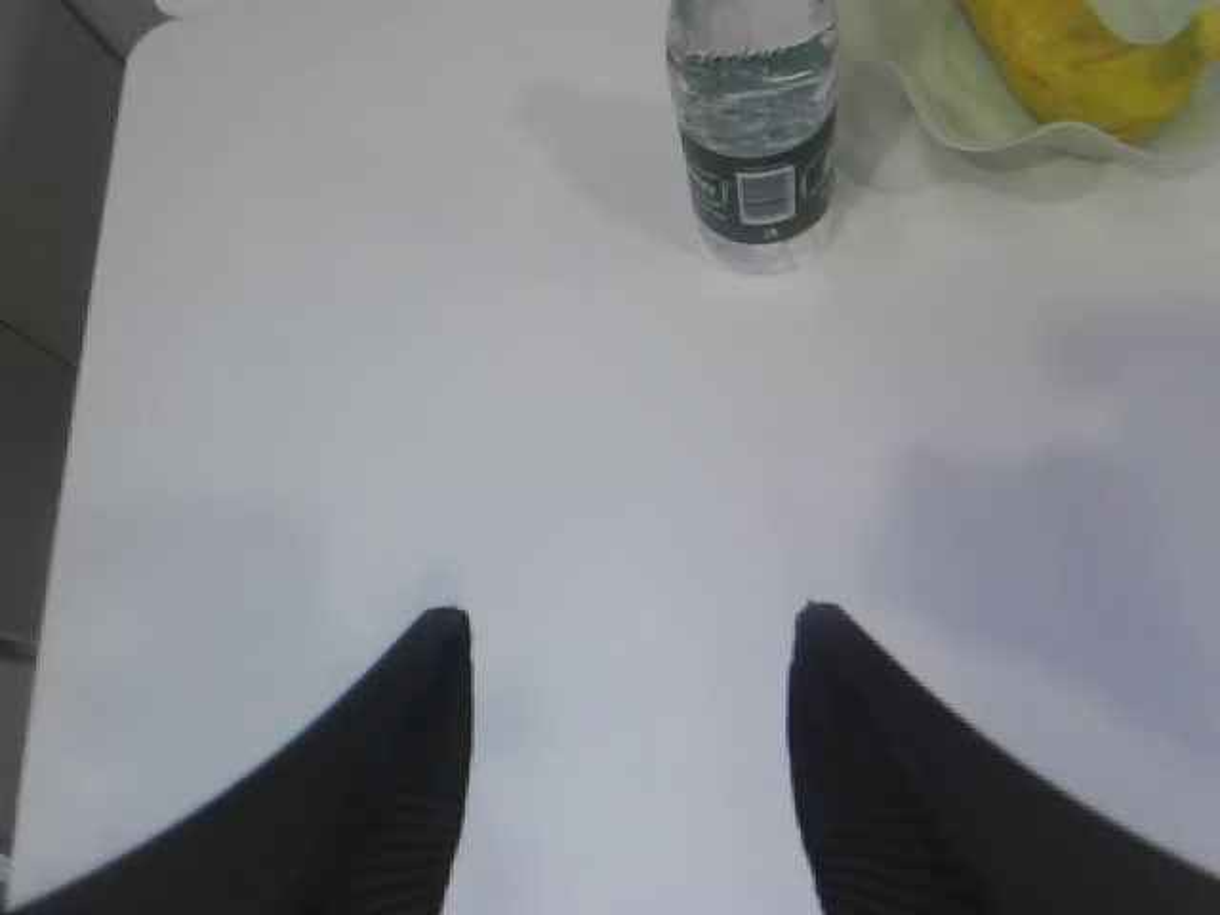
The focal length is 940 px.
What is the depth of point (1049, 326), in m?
0.364
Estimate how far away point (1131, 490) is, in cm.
33.2
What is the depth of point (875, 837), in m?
0.087
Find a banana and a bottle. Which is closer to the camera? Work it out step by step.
Banana: pixel (1087, 58), depth ≈ 36.3 cm
Bottle: pixel (757, 134), depth ≈ 32.1 cm
Compare the depths: 32.1 < 36.3
Closer: bottle
